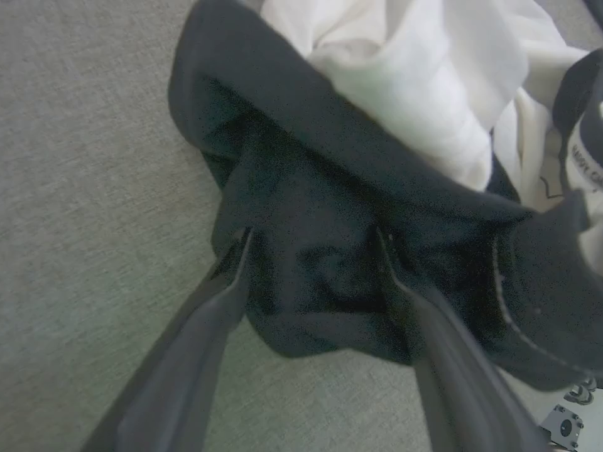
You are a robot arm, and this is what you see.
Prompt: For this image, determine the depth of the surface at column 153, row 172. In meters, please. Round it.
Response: roughly 0.12 m

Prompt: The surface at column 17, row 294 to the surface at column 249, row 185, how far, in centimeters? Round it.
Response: roughly 9 cm

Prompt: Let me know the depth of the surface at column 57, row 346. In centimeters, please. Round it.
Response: roughly 11 cm

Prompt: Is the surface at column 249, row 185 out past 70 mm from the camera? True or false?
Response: true

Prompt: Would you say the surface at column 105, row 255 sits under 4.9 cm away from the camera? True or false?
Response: false

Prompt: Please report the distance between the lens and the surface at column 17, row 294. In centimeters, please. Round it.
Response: roughly 11 cm

